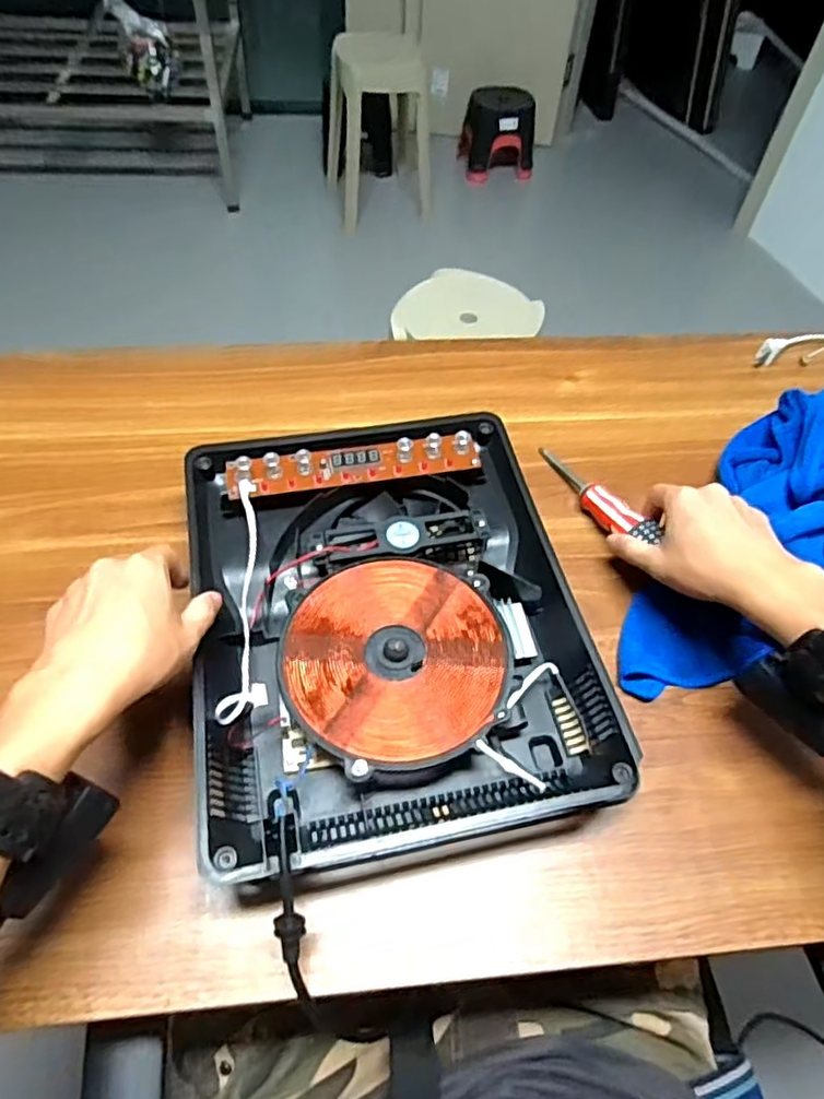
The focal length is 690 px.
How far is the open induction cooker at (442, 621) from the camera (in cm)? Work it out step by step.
Edge pixels: (410, 421), (410, 860)
Physical size ≈ 32.8 cm
Apparent size = 860 - 421 = 439 px
Distance from the camera = focal length × physical size / apparent size = 690 × 32.8 / 439 = 51.6 cm
